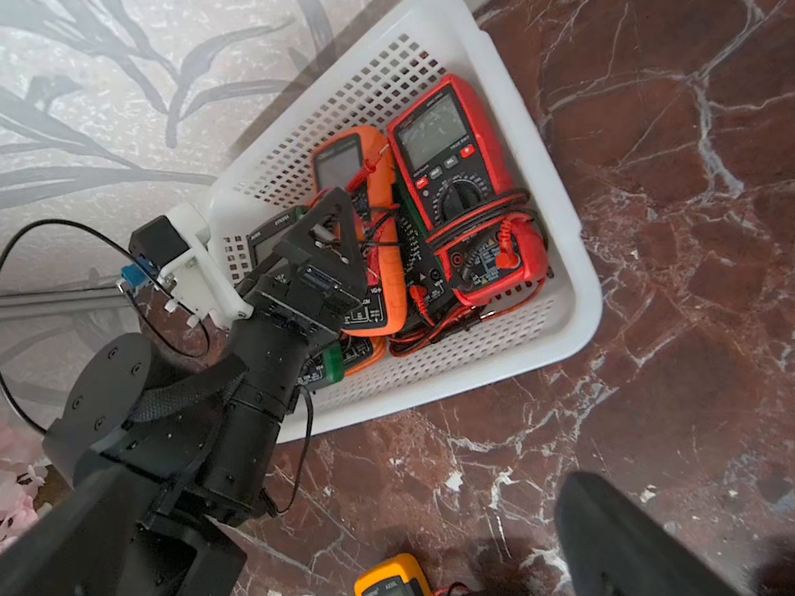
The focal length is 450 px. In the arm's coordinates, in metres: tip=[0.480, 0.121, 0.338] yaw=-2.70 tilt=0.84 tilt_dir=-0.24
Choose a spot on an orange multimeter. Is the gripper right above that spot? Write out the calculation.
Orange multimeter: pixel (353, 165)
Where the gripper would land: (632, 313)
Offset right in the picture ≈ -0.198 m
Offset up in the picture ≈ 0.114 m
Picture right, in the arm's axes = (cos(yaw), sin(yaw)) = (cos(-2.70), sin(-2.70)) = (-0.904, -0.427)
Picture up, in the arm's axes = (-sin(yaw), cos(yaw)) = (0.427, -0.904)
Move = offset right · picture right + offset up · picture up = -0.198 · (-0.904, -0.427) + 0.114 · (0.427, -0.904) = (0.228, -0.019) m
New position = tip + move = (0.480, 0.121) + (0.228, -0.019) = (0.708, 0.102) m
Distance to move = √(0.228² + (-0.019)²) = 0.229 m
Lined up (within 0.02 m)? 0.229 ≥ 0.02, so no
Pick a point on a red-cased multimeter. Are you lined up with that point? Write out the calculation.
Red-cased multimeter: pixel (484, 238)
Where the gripper would land: (632, 313)
Offset right in the picture ≈ -0.087 m
Offset up in the picture ≈ 0.052 m
Picture right, in the arm's axes = (cos(yaw), sin(yaw)) = (cos(-2.70), sin(-2.70)) = (-0.904, -0.427)
Picture up, in the arm's axes = (-sin(yaw), cos(yaw)) = (0.427, -0.904)
Move = offset right · picture right + offset up · picture up = -0.087 · (-0.904, -0.427) + 0.052 · (0.427, -0.904) = (0.101, -0.010) m
New position = tip + move = (0.480, 0.121) + (0.101, -0.010) = (0.581, 0.111) m
Distance to move = √(0.101² + (-0.010)²) = 0.101 m
Lined up (within 0.02 m)? 0.101 ≥ 0.02, so no
